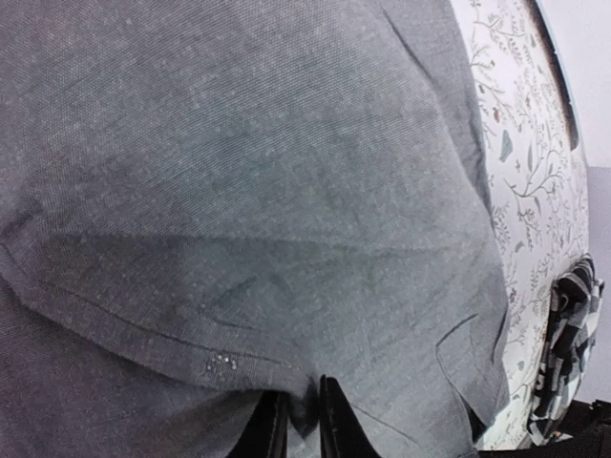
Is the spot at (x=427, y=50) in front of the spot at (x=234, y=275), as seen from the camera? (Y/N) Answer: N
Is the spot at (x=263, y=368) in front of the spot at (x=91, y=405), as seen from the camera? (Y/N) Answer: N
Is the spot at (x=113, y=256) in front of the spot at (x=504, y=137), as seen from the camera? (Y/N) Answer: Y
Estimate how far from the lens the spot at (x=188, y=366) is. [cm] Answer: 7.6 cm
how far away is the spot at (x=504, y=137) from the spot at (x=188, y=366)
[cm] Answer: 24.2 cm
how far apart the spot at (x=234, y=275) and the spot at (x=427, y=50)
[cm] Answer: 11.7 cm
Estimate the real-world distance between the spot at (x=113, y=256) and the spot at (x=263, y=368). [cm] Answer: 5.2 cm
